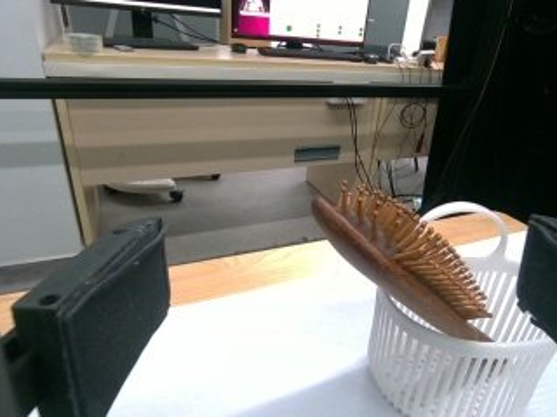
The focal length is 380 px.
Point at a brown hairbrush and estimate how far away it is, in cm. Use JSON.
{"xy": [389, 245], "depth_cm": 18.7}
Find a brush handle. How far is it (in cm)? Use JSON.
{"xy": [359, 251], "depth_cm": 18.1}
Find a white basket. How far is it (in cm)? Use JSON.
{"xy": [446, 376], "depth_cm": 24.3}
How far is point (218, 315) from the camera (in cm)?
35.9
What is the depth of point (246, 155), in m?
1.471
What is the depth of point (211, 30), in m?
1.873
